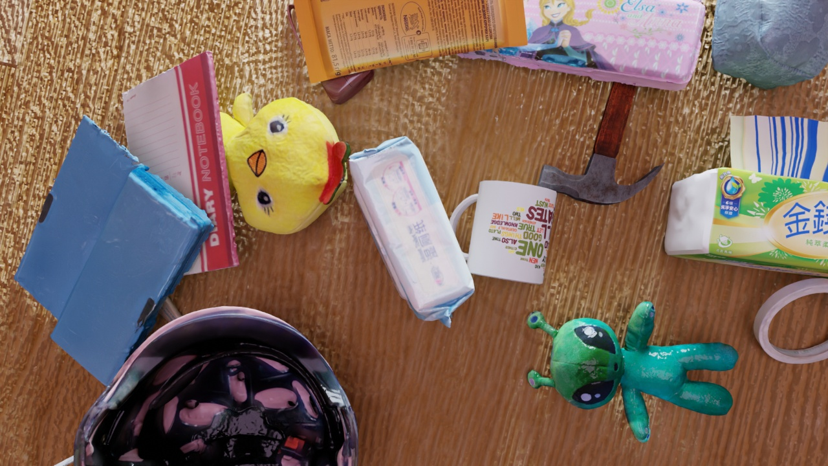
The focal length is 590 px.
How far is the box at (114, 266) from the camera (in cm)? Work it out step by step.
Endpoints: (171, 185), (51, 338)
Actual size ≈ 19.5 cm
Size in the image = √((171 - 51)² + (338 - 185)²) = 194 px
Depth = focal length × actual size / size in the image = 590 × 19.5 / 194 = 59.3 cm
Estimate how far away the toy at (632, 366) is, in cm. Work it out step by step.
Endpoints: (530, 313), (727, 413)
Actual size ≈ 21.4 cm
Size in the image = √((727 - 530)² + (413 - 313)²) = 221 px
Depth = focal length × actual size / size in the image = 590 × 21.4 / 221 = 57.1 cm
